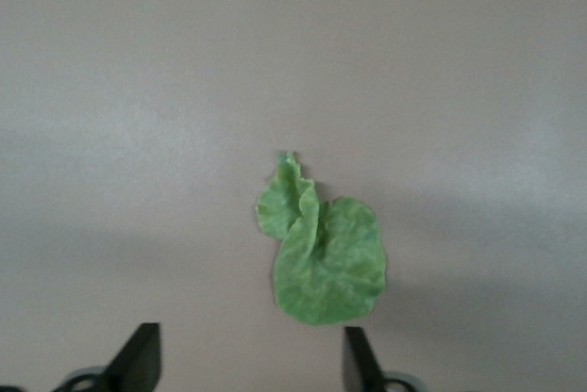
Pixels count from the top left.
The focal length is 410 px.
how much further does the gripper need to advance to be level with the lettuce
No need to be exact.
Approximately 17 cm

Measure the sideways offset of the lettuce from the jaws. No need to be exact.
5 cm to the right

